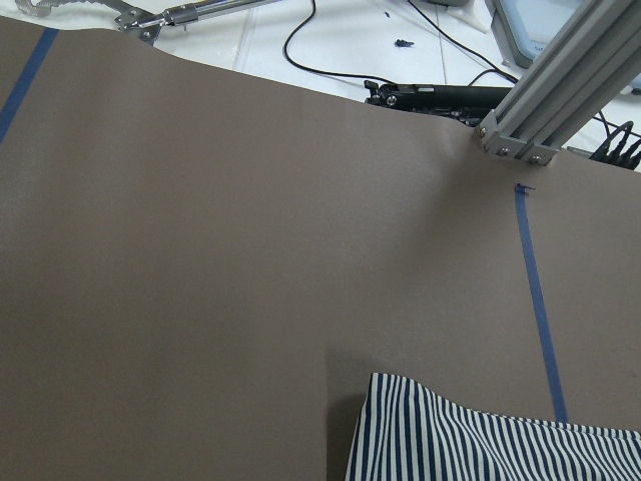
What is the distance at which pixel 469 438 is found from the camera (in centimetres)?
28.1

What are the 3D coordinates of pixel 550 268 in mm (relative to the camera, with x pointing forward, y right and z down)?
(372, 183, 20)

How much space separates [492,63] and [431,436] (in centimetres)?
57.7

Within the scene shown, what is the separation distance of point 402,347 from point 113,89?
11.00 inches

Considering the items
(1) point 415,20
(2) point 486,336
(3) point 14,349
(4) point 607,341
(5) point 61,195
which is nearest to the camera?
(3) point 14,349

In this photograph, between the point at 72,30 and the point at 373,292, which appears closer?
the point at 373,292

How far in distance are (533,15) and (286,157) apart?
0.590m

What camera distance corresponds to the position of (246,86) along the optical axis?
383 mm

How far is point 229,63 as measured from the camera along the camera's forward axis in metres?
0.534

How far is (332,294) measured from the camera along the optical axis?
31.3 centimetres

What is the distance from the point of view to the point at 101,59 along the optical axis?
0.356 meters

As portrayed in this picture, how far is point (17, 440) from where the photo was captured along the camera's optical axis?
22.9cm

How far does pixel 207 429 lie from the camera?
25.4 centimetres

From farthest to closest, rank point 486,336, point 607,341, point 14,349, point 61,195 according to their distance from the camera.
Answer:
point 607,341 → point 486,336 → point 61,195 → point 14,349

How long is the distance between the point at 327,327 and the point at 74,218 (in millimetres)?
173

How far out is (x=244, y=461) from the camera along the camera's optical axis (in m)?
0.251

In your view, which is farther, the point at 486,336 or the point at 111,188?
the point at 486,336

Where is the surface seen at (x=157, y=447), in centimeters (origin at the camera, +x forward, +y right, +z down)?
(24.4, -8.5, 10.7)

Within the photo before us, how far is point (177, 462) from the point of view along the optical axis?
24.3 cm

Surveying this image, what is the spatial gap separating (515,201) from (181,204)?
27.3 cm

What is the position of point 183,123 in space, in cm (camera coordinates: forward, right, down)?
(34.8, -10.2, -8.9)

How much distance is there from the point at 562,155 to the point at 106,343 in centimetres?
42.0

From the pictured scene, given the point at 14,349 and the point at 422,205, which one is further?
the point at 422,205
